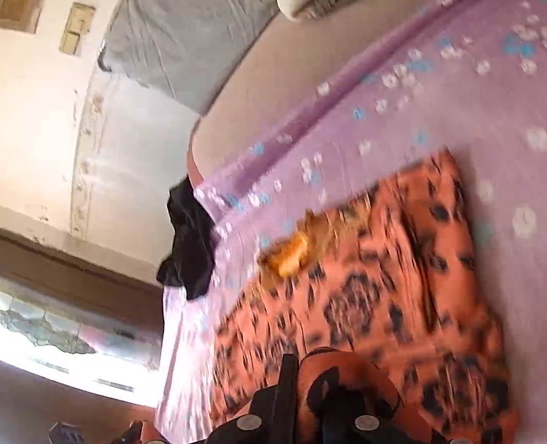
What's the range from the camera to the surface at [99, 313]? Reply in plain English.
Approximately 1163 mm.
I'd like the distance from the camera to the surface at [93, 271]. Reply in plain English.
Looks like 1257 mm.
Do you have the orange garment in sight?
Yes
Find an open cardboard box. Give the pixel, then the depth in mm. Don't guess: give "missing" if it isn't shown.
missing
